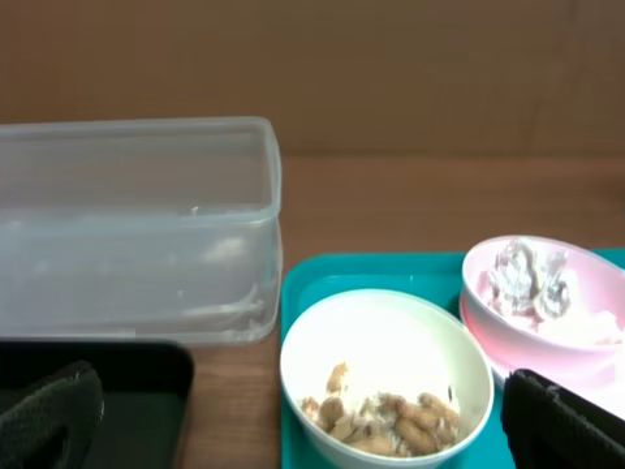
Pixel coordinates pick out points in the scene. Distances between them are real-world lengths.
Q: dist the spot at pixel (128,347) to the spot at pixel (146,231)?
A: I get 7.3 centimeters.
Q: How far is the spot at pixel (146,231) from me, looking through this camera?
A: That's 26.1 centimeters.
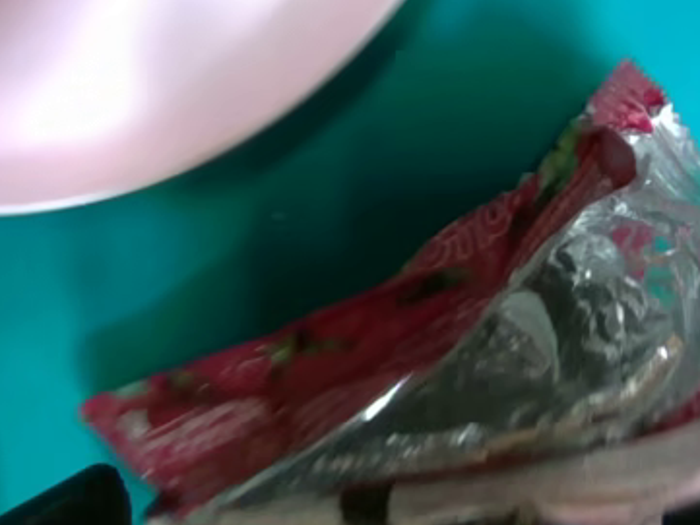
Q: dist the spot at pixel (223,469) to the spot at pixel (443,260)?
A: I get 5.6 centimeters.
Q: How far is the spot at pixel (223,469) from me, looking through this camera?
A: That's 11.7 centimeters.
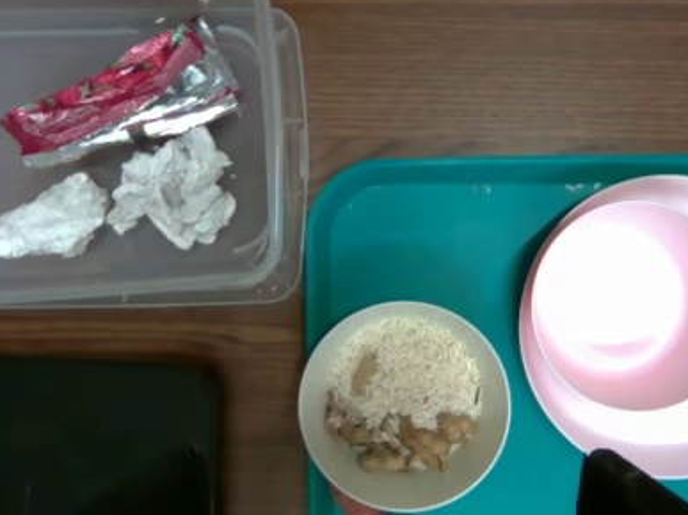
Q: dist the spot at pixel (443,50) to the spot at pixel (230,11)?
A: I get 13.7 centimeters.
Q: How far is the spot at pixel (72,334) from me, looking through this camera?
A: That's 39.1 centimeters.
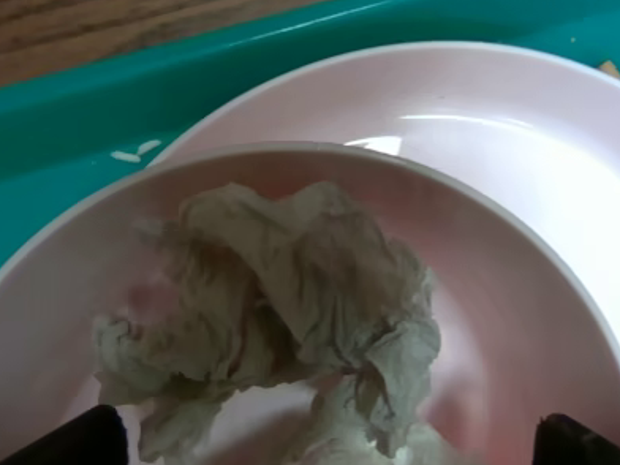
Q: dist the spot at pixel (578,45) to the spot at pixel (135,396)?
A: I get 13.4 centimeters.
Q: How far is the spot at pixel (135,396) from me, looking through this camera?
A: That's 9.8 centimeters.
